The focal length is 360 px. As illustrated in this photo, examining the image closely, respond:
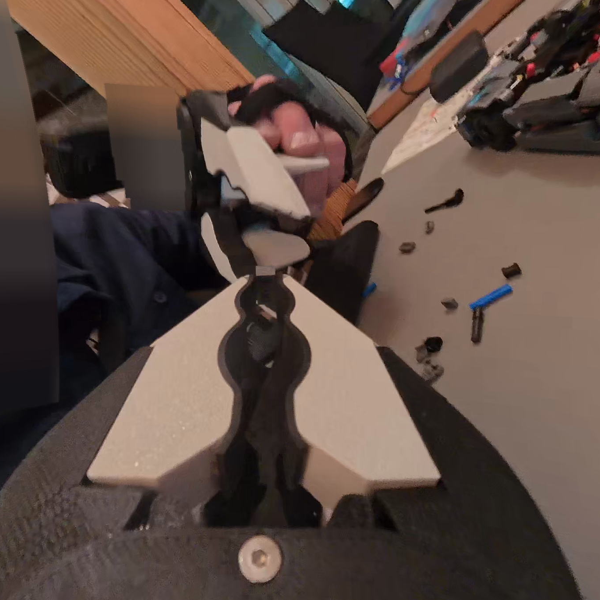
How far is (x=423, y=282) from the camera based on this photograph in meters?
0.297

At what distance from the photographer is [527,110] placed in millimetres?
263

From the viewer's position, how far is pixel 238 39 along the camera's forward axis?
437.6cm

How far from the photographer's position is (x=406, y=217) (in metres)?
0.393

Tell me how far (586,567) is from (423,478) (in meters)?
0.111

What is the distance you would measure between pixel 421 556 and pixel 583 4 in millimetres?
387

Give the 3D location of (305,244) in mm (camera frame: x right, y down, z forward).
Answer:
(2, -36, 240)

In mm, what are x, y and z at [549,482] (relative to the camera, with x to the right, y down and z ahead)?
(97, 73, 150)

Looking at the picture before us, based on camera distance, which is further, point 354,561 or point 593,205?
point 593,205

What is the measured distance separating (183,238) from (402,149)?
337 millimetres

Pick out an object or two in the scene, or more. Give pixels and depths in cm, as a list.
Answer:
- sheet [419,135]: 52.6 cm

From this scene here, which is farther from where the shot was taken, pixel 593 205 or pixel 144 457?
pixel 593 205

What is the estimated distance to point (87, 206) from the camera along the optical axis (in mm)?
404

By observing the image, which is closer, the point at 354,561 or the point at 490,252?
the point at 354,561

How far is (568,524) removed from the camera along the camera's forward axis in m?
0.137

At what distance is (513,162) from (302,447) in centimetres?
32.6

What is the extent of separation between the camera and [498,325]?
0.217 metres

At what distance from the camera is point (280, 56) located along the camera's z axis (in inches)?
186.09
